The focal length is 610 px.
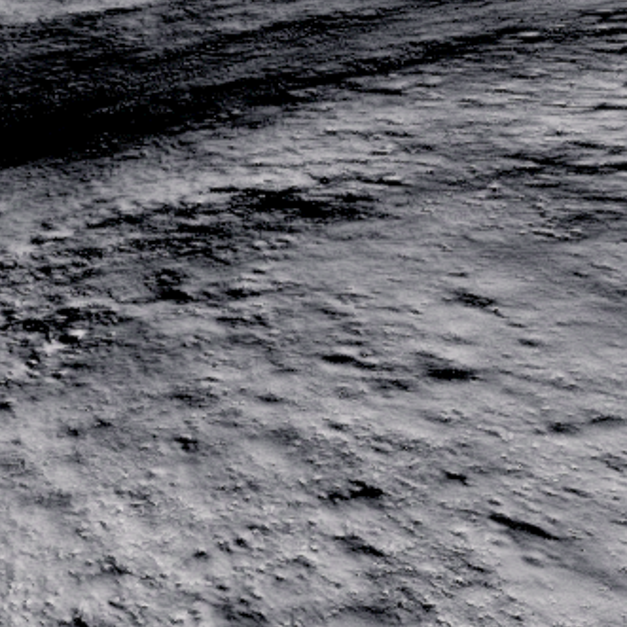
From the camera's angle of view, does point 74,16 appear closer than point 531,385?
No

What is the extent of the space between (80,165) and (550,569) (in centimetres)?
3348

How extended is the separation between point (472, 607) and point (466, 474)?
7.95 ft

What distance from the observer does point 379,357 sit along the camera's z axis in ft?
43.6

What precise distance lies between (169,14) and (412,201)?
180ft

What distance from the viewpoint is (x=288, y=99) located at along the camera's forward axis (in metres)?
35.9

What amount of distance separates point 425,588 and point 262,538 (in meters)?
2.41

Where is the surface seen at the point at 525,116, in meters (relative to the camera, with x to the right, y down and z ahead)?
(8.10, -7.73, 26.48)

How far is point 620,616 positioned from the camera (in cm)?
767

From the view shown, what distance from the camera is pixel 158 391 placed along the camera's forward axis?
43.4 feet

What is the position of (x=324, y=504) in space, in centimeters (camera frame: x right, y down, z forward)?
(12, 305, 963)

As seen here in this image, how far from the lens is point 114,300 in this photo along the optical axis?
18.2 metres

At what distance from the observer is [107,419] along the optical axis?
1249cm

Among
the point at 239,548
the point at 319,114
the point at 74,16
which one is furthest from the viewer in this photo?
the point at 74,16

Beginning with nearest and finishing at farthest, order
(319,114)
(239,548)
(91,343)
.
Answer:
(239,548) → (91,343) → (319,114)

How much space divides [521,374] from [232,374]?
5808 millimetres

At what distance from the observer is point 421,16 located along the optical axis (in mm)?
46785

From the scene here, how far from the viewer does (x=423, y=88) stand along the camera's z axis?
107ft

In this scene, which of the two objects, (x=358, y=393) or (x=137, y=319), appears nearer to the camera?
(x=358, y=393)

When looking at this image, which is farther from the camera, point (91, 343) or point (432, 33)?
point (432, 33)

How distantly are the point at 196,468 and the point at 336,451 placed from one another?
8.31 ft

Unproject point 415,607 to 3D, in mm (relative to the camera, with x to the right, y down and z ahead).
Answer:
(1249, 3769, 7891)

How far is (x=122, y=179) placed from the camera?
30612mm
